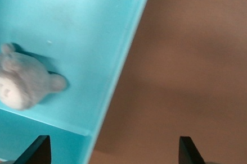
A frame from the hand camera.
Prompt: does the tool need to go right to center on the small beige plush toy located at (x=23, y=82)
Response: no

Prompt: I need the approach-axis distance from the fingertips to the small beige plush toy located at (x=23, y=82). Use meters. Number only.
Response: 0.143

